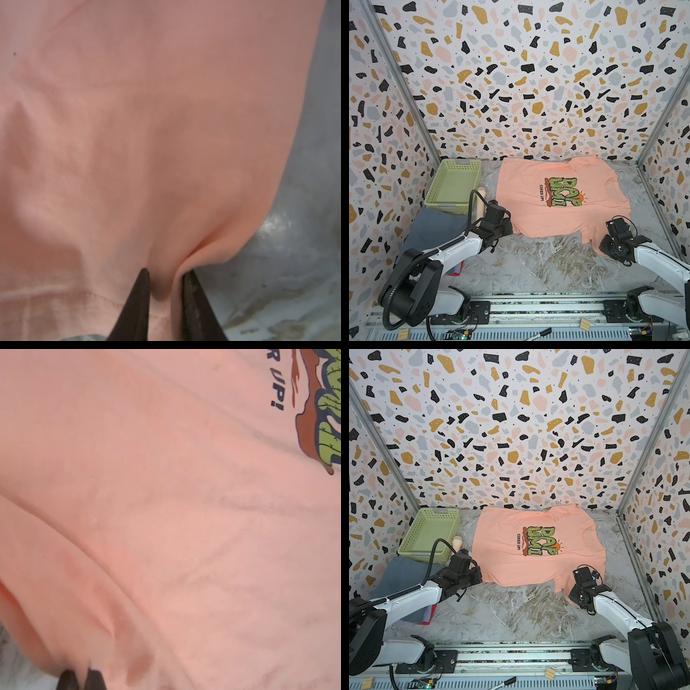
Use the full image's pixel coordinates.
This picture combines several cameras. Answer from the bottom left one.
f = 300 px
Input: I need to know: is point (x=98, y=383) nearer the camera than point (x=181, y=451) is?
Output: Yes.
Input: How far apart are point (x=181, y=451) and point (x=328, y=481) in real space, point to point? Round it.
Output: 0.13 meters.
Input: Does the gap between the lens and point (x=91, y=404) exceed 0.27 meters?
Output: No.
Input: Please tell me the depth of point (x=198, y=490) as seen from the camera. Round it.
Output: 0.19 meters.
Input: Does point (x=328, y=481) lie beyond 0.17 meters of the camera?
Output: Yes.
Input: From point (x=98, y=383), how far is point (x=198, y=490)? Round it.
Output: 0.08 meters.
